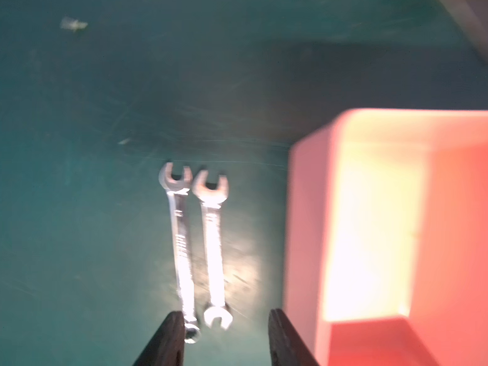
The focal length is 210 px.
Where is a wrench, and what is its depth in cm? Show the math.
Location: (211, 197)
Edge pixels: (210, 189), (214, 318)
Apparent span = √((214 − 210)² + (318 − 189)²) = 129 px
True span ≈ 12.6 cm
Depth = focal length × true span ÷ apparent span = 210 × 12.6 ÷ 129 = 20.5 cm
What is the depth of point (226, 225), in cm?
19.9
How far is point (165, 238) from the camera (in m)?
0.197
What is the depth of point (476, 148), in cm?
16.4
